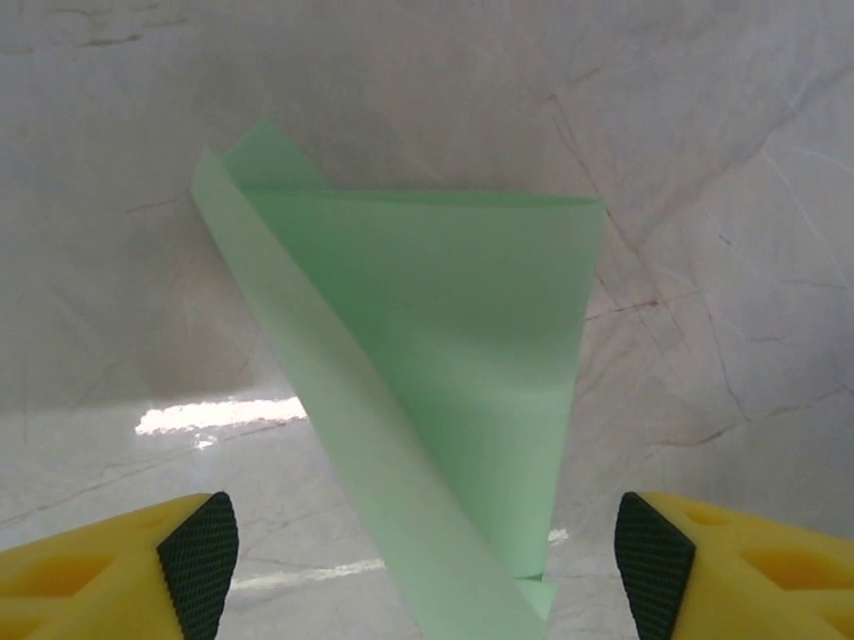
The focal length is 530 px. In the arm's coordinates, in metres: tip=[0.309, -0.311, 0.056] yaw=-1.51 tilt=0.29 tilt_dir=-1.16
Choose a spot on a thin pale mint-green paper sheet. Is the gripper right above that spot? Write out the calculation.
Thin pale mint-green paper sheet: at (419, 314)
Going straight down, the gripper lands at: (388, 435)
Gap right in the picture ≈ 0.007 m
Gap up in the picture ≈ 0.029 m
Picture right, in the arm's axes = (cos(yaw), sin(yaw)) = (cos(-1.51), sin(-1.51)) = (0.061, -0.998)
Picture up, in the arm's axes = (-sin(yaw), cos(yaw)) = (0.998, 0.061)
Move = gap right × picture right + gap up × picture up = 0.007 × (0.061, -0.998) + 0.029 × (0.998, 0.061) = (0.029, -0.005) m
Target = tip + move = (0.309, -0.311) + (0.029, -0.005) = (0.338, -0.316) m
Distance to move = √(0.029² + (-0.005)²) = 0.029 m
Lined up (within 0.02 m)? 0.029 ≥ 0.02, so no
